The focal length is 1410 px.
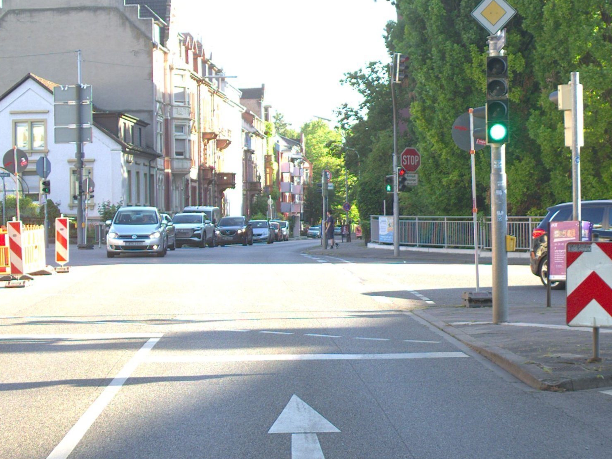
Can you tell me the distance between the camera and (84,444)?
9357mm

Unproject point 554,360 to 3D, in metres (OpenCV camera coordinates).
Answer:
(2.27, 1.19, 12.86)

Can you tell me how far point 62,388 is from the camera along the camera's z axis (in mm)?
12383

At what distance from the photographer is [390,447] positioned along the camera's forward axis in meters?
9.25

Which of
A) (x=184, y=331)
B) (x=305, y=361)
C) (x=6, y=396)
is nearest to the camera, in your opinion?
(x=6, y=396)

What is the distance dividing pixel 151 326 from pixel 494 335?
15.2ft

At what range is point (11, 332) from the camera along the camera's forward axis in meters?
18.0

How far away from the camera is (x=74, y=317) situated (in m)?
20.1

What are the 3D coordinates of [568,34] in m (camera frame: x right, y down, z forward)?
(7.95, -5.85, 42.58)

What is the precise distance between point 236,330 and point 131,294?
7.26m

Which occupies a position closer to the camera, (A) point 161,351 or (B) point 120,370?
(B) point 120,370

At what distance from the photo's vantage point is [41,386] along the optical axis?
40.8ft

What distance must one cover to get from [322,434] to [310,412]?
3.81 feet

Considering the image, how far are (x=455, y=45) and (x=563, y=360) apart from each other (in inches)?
1289

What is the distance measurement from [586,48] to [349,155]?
3514 centimetres

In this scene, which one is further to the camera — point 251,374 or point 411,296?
point 411,296

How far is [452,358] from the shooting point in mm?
14485

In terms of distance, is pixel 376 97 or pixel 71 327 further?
pixel 376 97

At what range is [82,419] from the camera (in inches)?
415

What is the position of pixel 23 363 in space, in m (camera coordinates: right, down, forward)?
(-2.87, 1.36, 14.42)

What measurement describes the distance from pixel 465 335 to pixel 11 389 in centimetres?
663

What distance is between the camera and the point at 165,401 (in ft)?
38.2

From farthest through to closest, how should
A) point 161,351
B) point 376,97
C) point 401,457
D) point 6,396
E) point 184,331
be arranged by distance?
point 376,97 > point 184,331 > point 161,351 > point 6,396 > point 401,457
